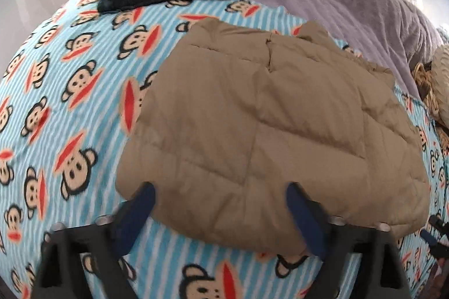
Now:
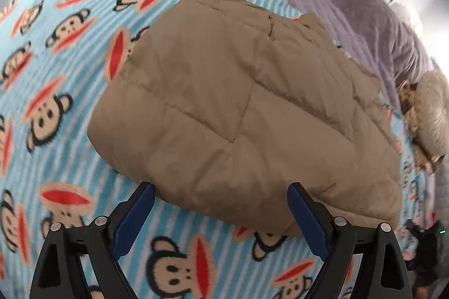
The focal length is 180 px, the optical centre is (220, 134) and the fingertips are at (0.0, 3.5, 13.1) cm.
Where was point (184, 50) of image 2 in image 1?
[186, 105]
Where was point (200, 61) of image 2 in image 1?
[203, 112]
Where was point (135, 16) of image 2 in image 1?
[139, 63]
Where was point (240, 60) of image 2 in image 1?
[241, 103]
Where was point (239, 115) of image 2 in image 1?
[246, 159]
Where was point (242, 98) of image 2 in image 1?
[247, 141]
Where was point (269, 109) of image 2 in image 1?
[274, 146]
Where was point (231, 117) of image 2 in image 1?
[238, 162]
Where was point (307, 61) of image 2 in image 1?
[308, 88]
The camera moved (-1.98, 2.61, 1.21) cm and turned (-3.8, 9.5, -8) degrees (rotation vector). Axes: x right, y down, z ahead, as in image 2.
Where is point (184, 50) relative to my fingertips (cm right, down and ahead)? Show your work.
Match in image 1: (186, 105)
Lens distortion: too large to triangulate
Estimated depth ≈ 13.7 cm
Right of the camera ≈ -3.0 cm
Down from the camera ≈ -7.0 cm
Offset = (right, down, depth) - fingertips = (-3.0, -7.0, 13.7) - (0.0, 3.5, 13.1) = (-3.0, -10.5, 0.6) cm
Between the fingers? no
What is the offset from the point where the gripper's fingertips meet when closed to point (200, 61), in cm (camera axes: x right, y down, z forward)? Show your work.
Match in image 1: (203, 112)
Lens distortion: too large to triangulate
Estimated depth ≈ 14.1 cm
Right of the camera ≈ -1.7 cm
Down from the camera ≈ -6.1 cm
Offset = (right, down, depth) - fingertips = (-1.7, -6.1, 14.1) - (0.0, 3.5, 13.1) = (-1.7, -9.6, 1.0) cm
Between the fingers? no
